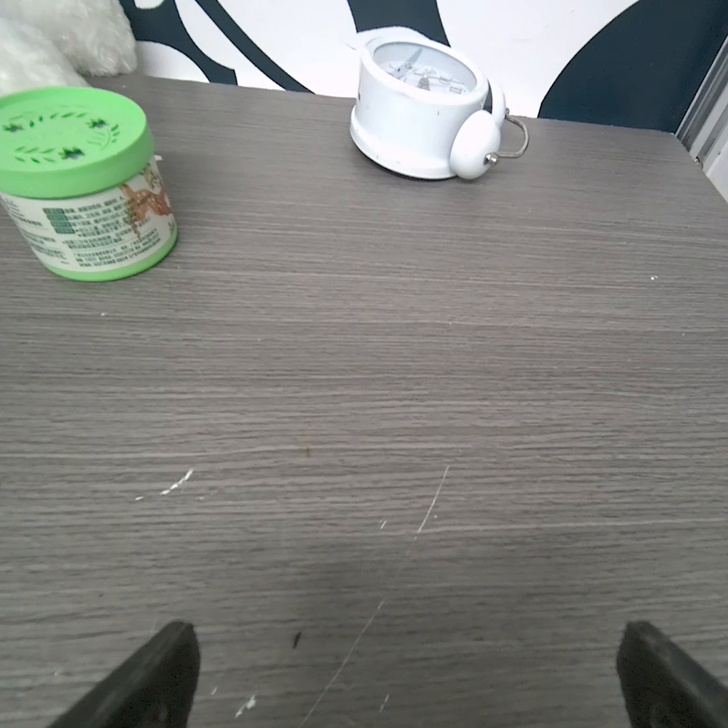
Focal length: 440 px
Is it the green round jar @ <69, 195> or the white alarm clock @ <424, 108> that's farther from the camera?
The white alarm clock
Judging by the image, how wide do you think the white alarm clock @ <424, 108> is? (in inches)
3.9 inches
